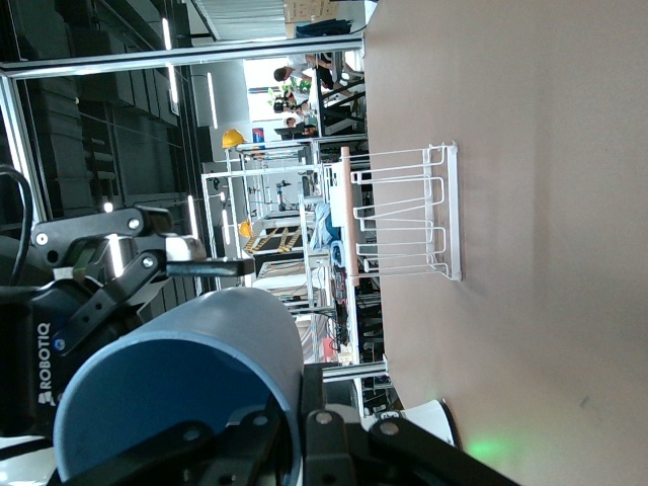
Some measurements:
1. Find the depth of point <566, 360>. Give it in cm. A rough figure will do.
Approximately 42 centimeters
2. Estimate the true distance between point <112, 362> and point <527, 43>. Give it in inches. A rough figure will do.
Approximately 19 inches
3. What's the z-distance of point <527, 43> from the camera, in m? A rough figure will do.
Approximately 0.43 meters
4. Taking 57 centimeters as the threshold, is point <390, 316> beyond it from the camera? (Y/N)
Y
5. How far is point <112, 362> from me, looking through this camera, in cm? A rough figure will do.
Approximately 15 centimeters
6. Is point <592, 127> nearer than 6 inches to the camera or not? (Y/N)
N
